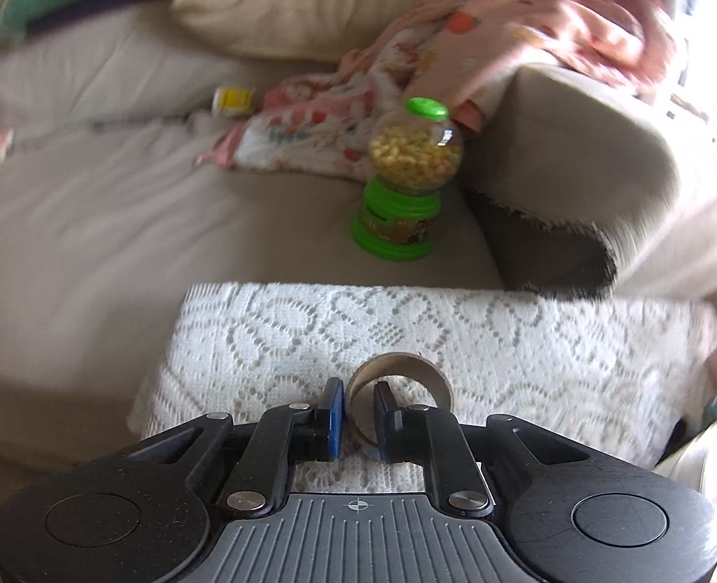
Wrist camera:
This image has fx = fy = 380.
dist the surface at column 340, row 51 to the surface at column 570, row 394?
25.6 in or so.
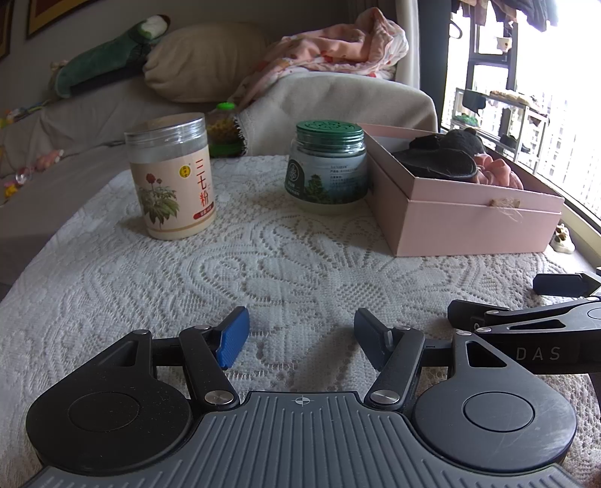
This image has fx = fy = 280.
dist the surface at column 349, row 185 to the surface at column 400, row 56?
22.3 in or so.
